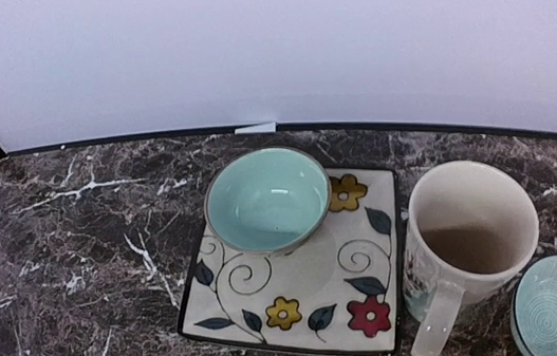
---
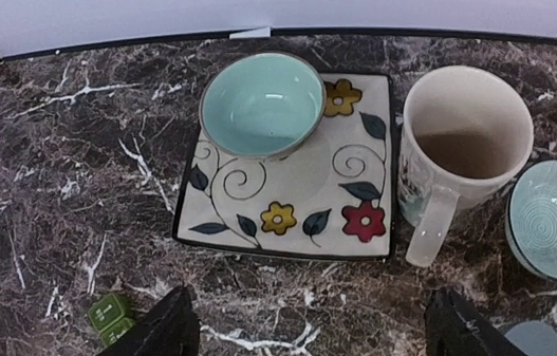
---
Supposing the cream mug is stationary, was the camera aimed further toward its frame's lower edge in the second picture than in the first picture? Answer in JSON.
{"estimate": "yes"}
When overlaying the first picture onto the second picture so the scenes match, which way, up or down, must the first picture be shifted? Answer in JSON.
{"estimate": "up"}
